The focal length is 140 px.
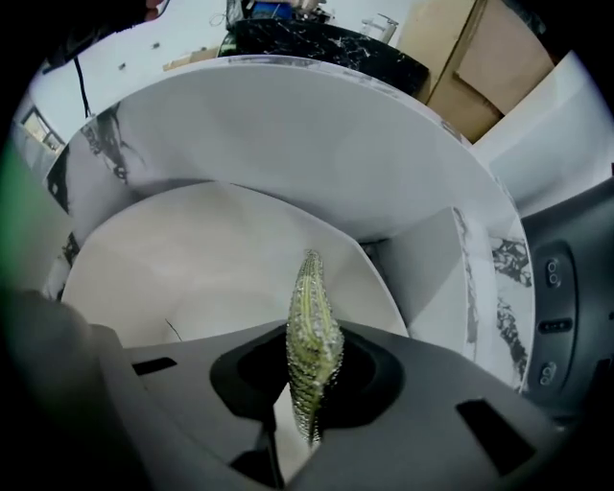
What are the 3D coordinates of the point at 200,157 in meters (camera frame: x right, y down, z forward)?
(-0.073, -0.060, 0.075)

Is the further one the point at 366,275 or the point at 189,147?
the point at 366,275

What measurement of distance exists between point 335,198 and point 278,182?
0.150 feet

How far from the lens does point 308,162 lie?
8.1 cm

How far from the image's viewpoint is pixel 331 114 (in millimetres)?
51

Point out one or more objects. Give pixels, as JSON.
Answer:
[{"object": "green scrubber", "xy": [312, 316]}]

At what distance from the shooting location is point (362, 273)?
4.90 inches

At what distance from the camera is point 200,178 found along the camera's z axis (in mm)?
96

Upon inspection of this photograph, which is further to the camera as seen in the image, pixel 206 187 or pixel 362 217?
pixel 362 217

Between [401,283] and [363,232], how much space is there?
0.239ft

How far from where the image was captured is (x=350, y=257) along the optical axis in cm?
12.7

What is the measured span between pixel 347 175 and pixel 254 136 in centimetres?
6.0

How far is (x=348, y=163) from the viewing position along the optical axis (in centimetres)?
7.7

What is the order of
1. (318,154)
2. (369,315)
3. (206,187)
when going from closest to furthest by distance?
(318,154) < (206,187) < (369,315)

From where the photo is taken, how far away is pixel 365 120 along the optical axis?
5.1 centimetres

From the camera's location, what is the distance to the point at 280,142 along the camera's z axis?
6.8 cm

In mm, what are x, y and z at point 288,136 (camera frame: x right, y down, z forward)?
(-11, -57, 64)

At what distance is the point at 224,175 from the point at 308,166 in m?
0.06
